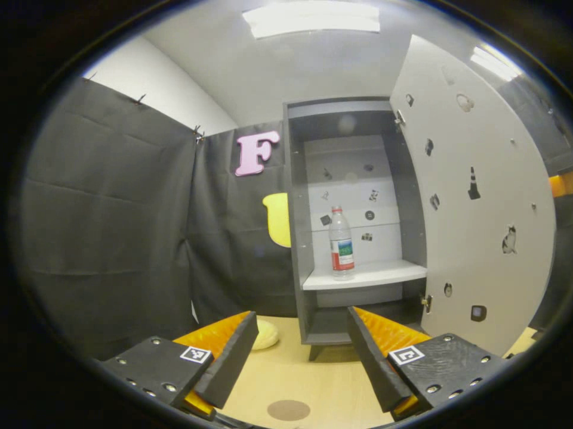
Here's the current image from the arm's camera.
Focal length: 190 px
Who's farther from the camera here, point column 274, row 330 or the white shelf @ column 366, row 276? Point column 274, row 330
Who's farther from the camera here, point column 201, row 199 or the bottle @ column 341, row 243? Point column 201, row 199
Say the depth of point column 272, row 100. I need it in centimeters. 229.1 cm
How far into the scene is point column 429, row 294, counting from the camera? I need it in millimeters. 362 mm
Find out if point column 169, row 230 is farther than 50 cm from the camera Yes
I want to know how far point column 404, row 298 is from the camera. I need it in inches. 22.9 in
